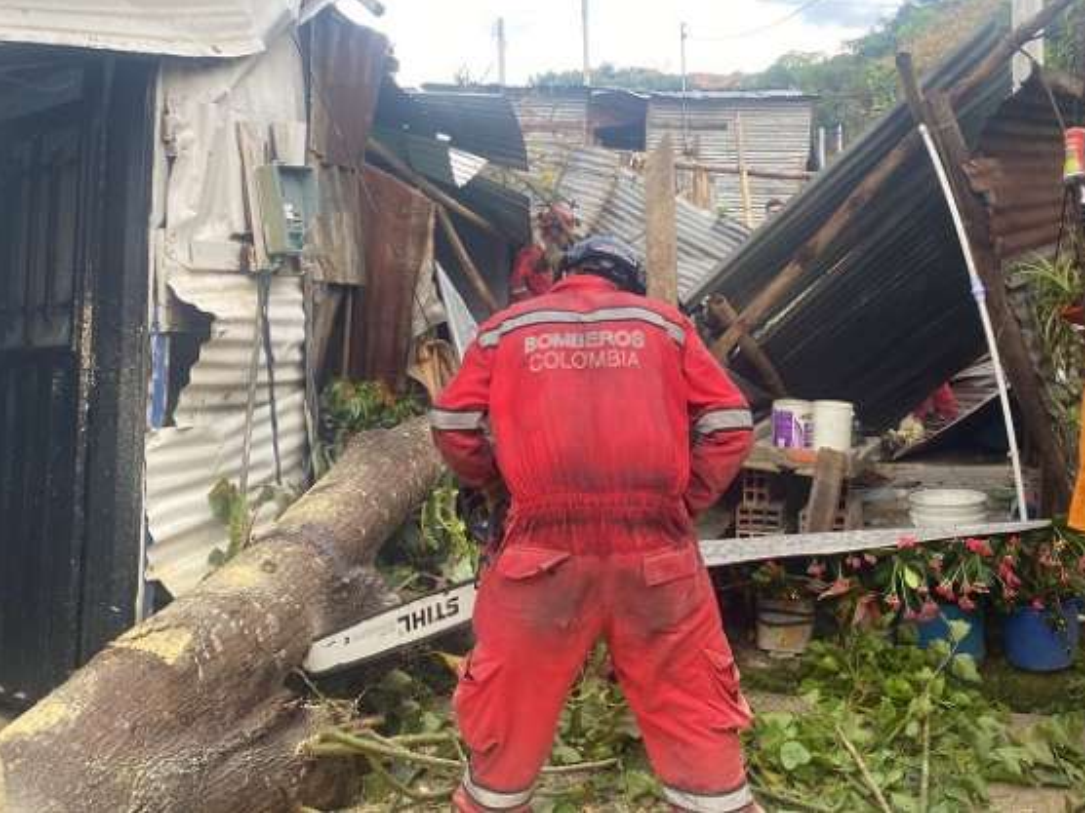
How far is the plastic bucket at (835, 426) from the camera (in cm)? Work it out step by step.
Edge pixels: (833, 400), (834, 450)
Physical size ≈ 24.8 cm
Size in the image = √((834 - 833)² + (450 - 400)²) = 50 px
Focal length ≈ 1030 px
Distance from the camera = focal length × physical size / size in the image = 1030 × 24.8 / 50 = 510.9 cm
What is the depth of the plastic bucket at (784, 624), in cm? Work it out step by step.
Edge pixels: (755, 626), (814, 626)
Physical size ≈ 27.3 cm
Size in the image = 814 - 755 = 59 px
Distance from the camera = focal length × physical size / size in the image = 1030 × 27.3 / 59 = 476.6 cm
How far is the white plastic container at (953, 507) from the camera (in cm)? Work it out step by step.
Edge pixels: (908, 507), (988, 507)
Physical size ≈ 37.1 cm
Size in the image = 988 - 908 = 80 px
Distance from the camera = focal length × physical size / size in the image = 1030 × 37.1 / 80 = 477.7 cm
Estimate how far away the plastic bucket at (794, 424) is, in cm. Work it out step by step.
Edge pixels: (792, 398), (792, 449)
Physical size ≈ 25.2 cm
Size in the image = 449 - 398 = 51 px
Distance from the camera = focal length × physical size / size in the image = 1030 × 25.2 / 51 = 508.9 cm
